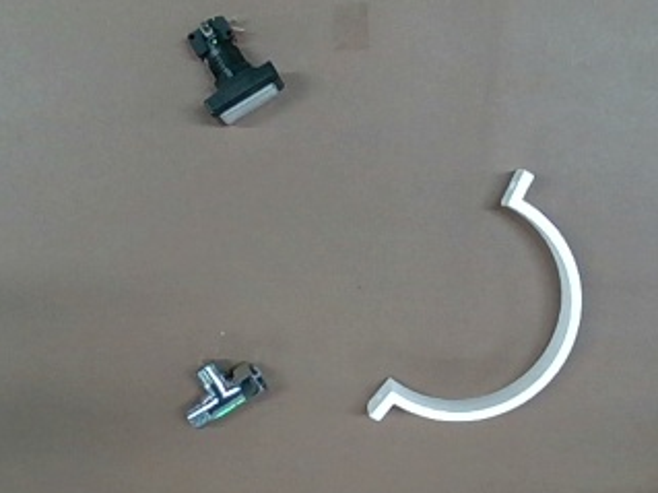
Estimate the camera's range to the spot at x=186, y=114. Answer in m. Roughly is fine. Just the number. 0.54
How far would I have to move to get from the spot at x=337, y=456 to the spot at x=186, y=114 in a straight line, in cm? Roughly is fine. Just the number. 26
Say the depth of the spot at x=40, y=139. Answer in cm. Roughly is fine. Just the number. 54
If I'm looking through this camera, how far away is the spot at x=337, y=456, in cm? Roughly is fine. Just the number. 56
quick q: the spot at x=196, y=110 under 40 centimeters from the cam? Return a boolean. false
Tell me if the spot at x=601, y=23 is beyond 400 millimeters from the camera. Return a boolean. true
